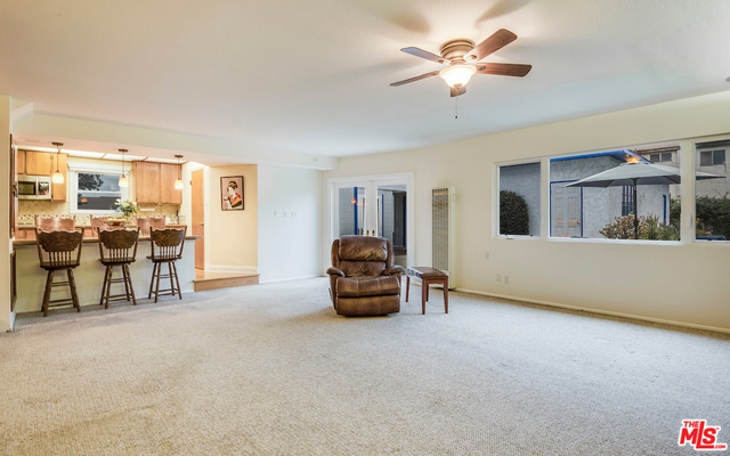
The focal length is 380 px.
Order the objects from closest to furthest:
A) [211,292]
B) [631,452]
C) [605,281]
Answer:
[631,452] → [605,281] → [211,292]

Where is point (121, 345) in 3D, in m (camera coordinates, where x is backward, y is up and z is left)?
(-3.50, -1.09, 2.25)

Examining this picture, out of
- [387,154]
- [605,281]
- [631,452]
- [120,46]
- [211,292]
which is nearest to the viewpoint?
[631,452]

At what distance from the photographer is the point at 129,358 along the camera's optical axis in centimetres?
319

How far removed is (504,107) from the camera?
14.4 feet

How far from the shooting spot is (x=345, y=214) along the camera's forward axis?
7.86 m

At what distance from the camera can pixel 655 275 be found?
4328 millimetres

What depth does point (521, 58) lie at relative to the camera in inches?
121

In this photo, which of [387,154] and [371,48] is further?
[387,154]

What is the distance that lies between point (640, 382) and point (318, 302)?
12.1 ft

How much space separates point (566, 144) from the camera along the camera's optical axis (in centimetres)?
501

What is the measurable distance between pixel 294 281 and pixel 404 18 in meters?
5.64

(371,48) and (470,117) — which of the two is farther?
(470,117)

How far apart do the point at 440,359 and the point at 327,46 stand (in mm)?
2632

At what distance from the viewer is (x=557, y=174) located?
527 cm

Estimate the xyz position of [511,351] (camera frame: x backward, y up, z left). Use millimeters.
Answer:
(-3320, -1084, -1284)

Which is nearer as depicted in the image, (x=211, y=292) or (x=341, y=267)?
(x=341, y=267)

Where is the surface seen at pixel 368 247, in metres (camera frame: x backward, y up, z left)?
(-5.07, -0.27, -0.05)

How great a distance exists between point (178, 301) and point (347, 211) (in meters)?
3.61

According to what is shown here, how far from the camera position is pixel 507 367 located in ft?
9.73

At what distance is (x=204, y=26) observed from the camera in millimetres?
2555

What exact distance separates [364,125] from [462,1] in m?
3.02

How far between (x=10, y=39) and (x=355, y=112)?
306 cm
